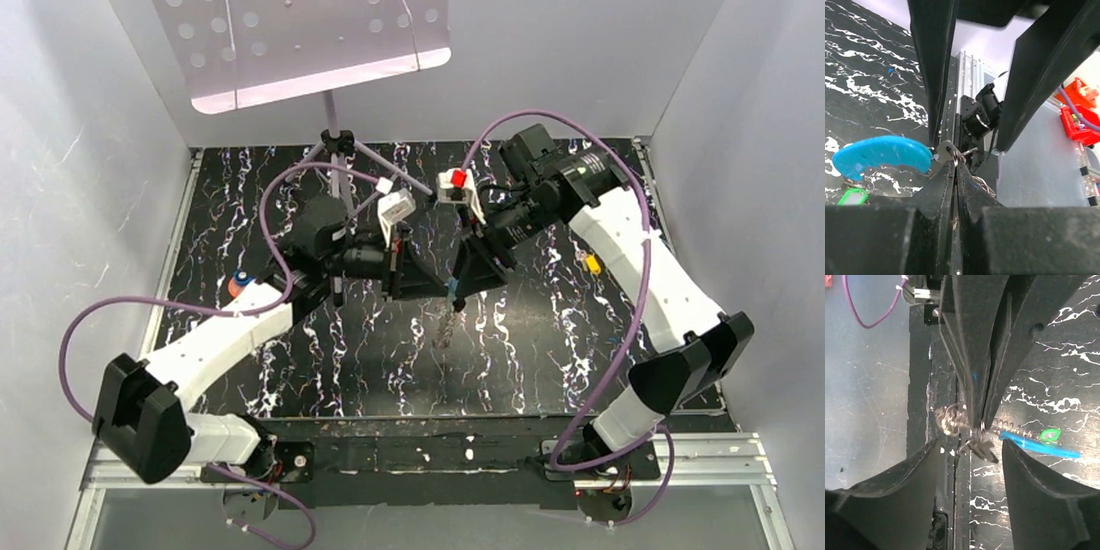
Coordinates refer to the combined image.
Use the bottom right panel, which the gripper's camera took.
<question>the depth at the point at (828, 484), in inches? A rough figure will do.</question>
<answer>24 in.</answer>
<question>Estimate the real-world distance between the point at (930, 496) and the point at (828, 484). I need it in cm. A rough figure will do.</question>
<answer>62 cm.</answer>
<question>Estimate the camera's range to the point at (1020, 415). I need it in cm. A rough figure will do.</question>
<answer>42 cm.</answer>
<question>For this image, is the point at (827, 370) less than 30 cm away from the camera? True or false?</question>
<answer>False.</answer>
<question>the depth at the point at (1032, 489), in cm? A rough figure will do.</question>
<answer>7 cm.</answer>
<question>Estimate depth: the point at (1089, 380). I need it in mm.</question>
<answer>373 mm.</answer>
